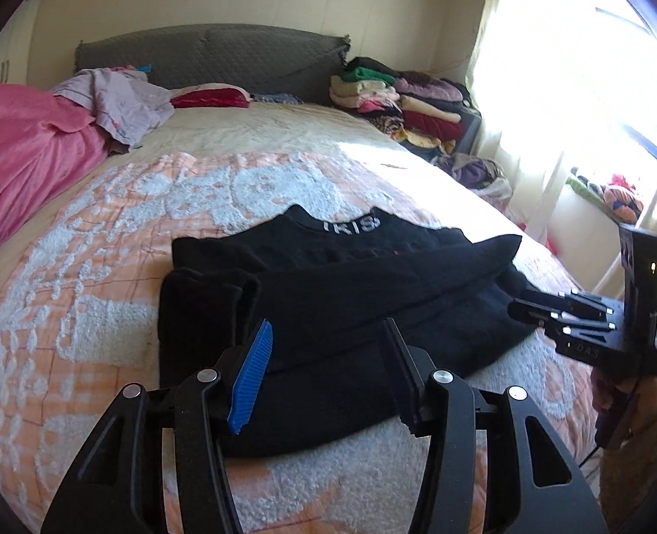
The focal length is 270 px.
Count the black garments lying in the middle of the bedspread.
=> There is one black garment there.
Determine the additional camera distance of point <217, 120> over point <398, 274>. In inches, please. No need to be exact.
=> 24 inches
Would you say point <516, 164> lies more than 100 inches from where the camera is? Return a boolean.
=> false
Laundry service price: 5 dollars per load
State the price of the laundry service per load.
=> The laundry service costs 5 dollars per load.
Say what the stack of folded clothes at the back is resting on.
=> The bed
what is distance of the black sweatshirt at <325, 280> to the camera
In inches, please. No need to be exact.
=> 8 inches
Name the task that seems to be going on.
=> Folding a black sweatshirt
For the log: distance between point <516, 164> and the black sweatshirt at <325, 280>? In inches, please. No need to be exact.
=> 71 inches
